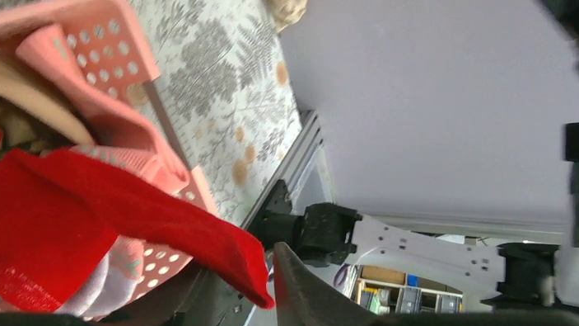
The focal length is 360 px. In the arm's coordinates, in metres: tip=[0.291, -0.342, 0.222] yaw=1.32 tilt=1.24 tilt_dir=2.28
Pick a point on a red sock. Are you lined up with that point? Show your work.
Red sock: at (24, 237)
Going straight down, the gripper lands at: (80, 234)
Offset right in the picture ≈ -0.028 m
Offset up in the picture ≈ 0.000 m
Picture right, in the arm's axes = (cos(yaw), sin(yaw)) = (cos(1.32), sin(1.32)) = (0.248, 0.969)
Picture up, in the arm's axes = (-sin(yaw), cos(yaw)) = (-0.969, 0.248)
Move = offset right × picture right + offset up × picture up = -0.028 × (0.248, 0.969) + 0.000 × (-0.969, 0.248) = (-0.007, -0.027) m
Target = tip + move = (0.291, -0.342) + (-0.007, -0.027) = (0.284, -0.369) m
Length of the move = √((-0.007)² + (-0.027)²) = 0.028 m
Lined up (within 0.02 m)? 0.028 ≥ 0.02, so no
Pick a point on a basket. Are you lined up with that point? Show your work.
Basket: at (99, 22)
Going straight down, the gripper lands at: (80, 234)
Offset right in the picture ≈ 0.030 m
Offset up in the picture ≈ 0.148 m
Picture right, in the arm's axes = (cos(yaw), sin(yaw)) = (cos(1.32), sin(1.32)) = (0.248, 0.969)
Picture up, in the arm's axes = (-sin(yaw), cos(yaw)) = (-0.969, 0.248)
Move = offset right × picture right + offset up × picture up = 0.030 × (0.248, 0.969) + 0.148 × (-0.969, 0.248) = (-0.136, 0.066) m
Target = tip + move = (0.291, -0.342) + (-0.136, 0.066) = (0.155, -0.276) m
Length of the move = √((-0.136)² + 0.066²) = 0.151 m
Lined up (within 0.02 m)? 0.151 ≥ 0.02, so no
